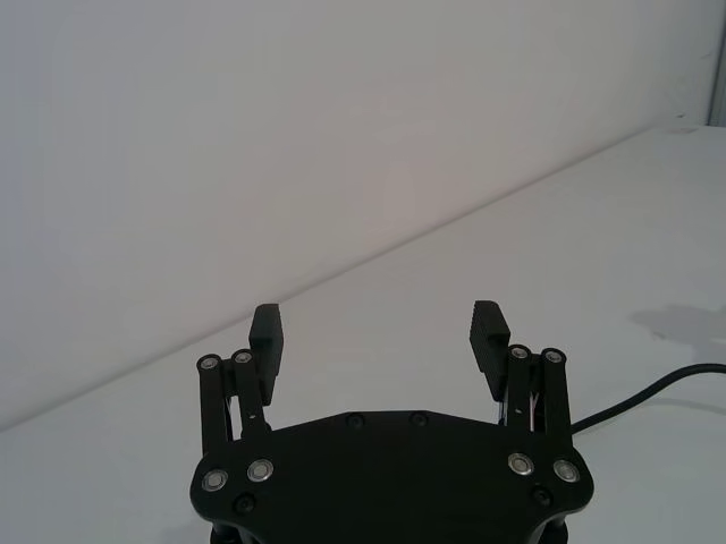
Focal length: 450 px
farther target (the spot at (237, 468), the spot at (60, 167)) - The spot at (60, 167)
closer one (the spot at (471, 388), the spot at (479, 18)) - The spot at (471, 388)
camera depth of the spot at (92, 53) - 0.33 metres
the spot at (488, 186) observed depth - 0.59 metres
